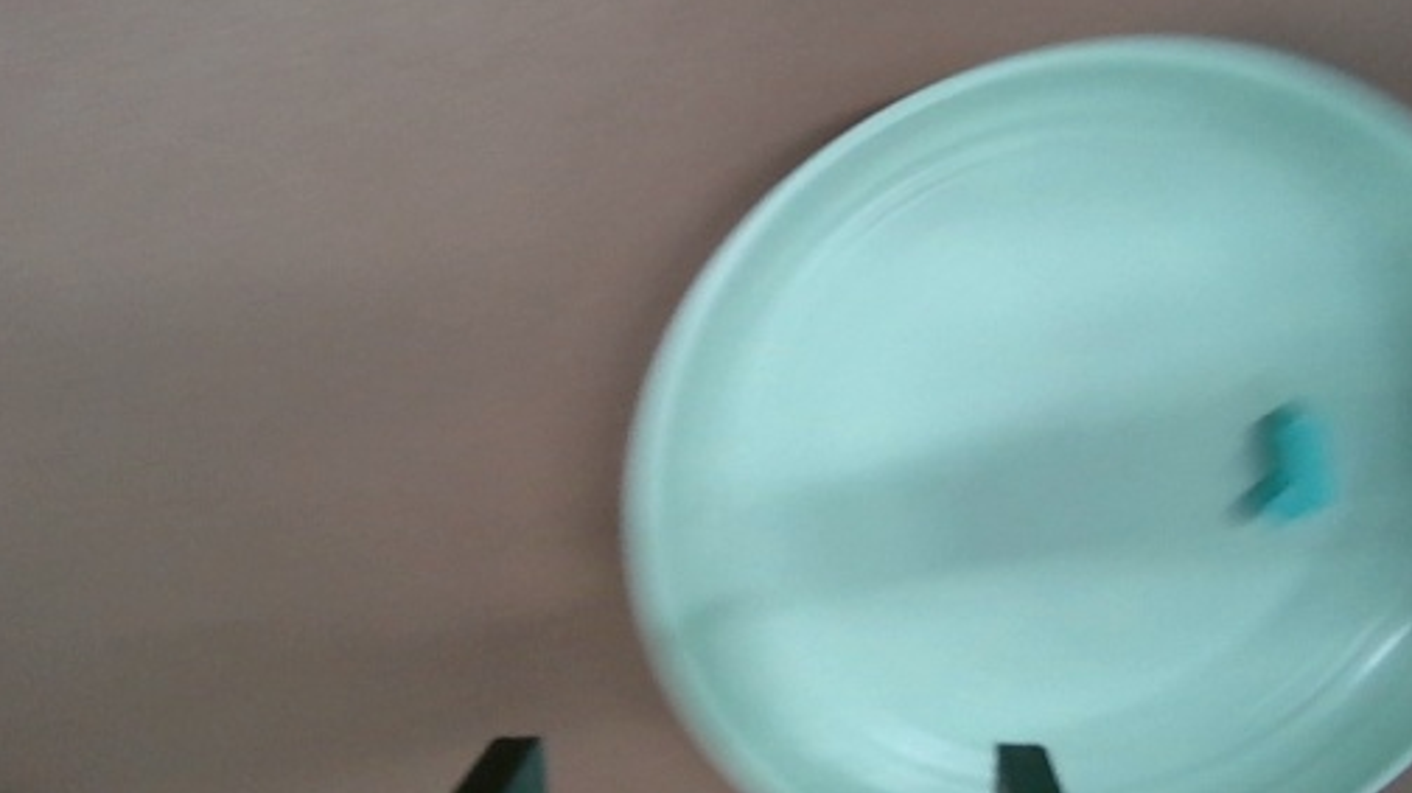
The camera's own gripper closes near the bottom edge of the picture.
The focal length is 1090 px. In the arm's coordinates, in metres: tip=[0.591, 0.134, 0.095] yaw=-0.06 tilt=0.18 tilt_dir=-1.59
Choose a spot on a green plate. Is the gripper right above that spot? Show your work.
Green plate: at (785, 559)
Where the gripper would land: (793, 540)
Gap right in the picture ~ -0.002 m
Gap up in the picture ~ -0.005 m
Picture right, in the arm's axes = (cos(yaw), sin(yaw)) = (cos(-0.06), sin(-0.06)) = (0.998, -0.060)
Picture up, in the arm's axes = (-sin(yaw), cos(yaw)) = (0.060, 0.998)
Move = gap right * picture right + gap up * picture up = -0.002 * (0.998, -0.060) + (-0.005) * (0.060, 0.998) = (-0.002, -0.005) m
Goal = tip + move = (0.591, 0.134) + (-0.002, -0.005) = (0.589, 0.129) m
Length of the move = sqrt((-0.002)**2 + (-0.005)**2) = 0.005 m
Lined up (within 0.02 m)? 0.005 < 0.02, so yes
